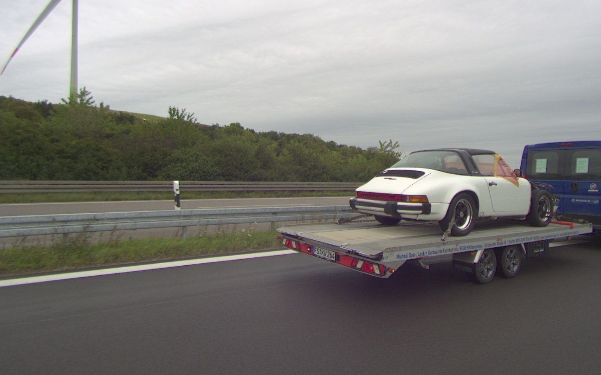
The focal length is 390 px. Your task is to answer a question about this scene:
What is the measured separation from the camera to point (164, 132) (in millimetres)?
28688

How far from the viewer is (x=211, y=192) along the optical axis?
22.3m

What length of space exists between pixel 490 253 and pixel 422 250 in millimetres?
1475

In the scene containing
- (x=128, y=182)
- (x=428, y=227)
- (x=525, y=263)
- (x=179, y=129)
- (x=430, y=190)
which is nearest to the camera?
(x=430, y=190)

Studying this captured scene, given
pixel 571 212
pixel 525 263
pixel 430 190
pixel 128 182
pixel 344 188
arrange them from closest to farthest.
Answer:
pixel 344 188, pixel 430 190, pixel 525 263, pixel 571 212, pixel 128 182

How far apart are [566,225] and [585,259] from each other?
2.09 feet

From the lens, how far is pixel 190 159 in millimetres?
24616

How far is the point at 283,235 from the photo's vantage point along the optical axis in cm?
502

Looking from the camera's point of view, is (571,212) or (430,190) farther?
(571,212)

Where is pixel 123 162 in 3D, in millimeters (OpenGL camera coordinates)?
(-10584, 1473, -23349)

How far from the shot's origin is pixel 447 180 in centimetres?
548

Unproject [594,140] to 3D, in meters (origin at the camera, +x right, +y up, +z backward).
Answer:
(5.62, 0.86, -7.59)

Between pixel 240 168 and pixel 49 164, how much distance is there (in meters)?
11.1

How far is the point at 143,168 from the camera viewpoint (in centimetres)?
2372

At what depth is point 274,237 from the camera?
500 centimetres

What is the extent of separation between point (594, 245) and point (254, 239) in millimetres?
6736

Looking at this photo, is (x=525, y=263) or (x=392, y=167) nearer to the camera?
(x=392, y=167)

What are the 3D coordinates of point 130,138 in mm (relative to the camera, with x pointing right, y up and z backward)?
(-12555, 3491, -28721)

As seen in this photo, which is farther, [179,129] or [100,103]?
[179,129]

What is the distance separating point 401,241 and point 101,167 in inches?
838

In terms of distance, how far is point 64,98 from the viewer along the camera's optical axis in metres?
24.0

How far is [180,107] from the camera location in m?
28.2

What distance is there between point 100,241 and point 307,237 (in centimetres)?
394
